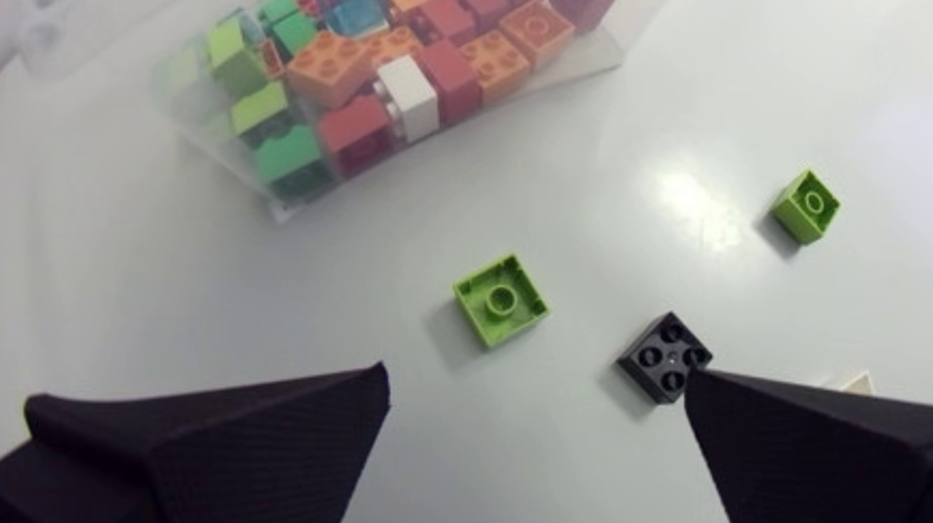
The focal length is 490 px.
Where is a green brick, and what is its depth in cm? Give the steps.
Location: (500, 301)
Edge pixels: (468, 319), (531, 283)
Size in pixels = sqrt((531 - 468)^2 + (319 - 283)^2) = 73 px
Actual size: about 3.3 cm
Depth = focal length * actual size / size in pixels = 490 * 3.3 / 73 = 22.2 cm
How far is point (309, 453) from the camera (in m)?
0.071
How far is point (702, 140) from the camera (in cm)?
27.6
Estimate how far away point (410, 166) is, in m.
0.247
